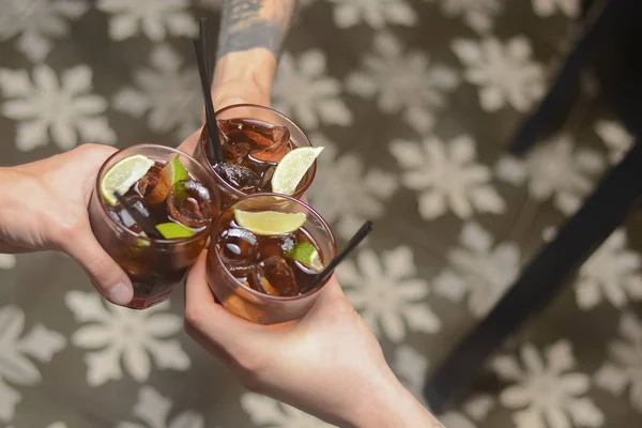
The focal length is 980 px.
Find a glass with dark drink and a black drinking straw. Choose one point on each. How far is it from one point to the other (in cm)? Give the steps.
Glass with dark drink: at (155, 209), depth: about 64.7 cm
Black drinking straw: at (208, 98), depth: about 64.1 cm
Difference in the image plane: about 8.1 cm
Depth difference = 64.7 - 64.1 = 0.6 cm
Straight-line distance = sqrt(difference in the image plane^2 + depth difference^2) = sqrt(8.1^2 + 0.6^2) = 8.1 cm
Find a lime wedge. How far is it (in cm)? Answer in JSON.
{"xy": [270, 222], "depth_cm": 64.7}
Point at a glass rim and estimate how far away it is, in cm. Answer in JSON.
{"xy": [264, 294], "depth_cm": 62.3}
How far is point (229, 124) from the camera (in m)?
0.71
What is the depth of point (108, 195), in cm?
63.7
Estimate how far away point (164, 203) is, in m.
0.65
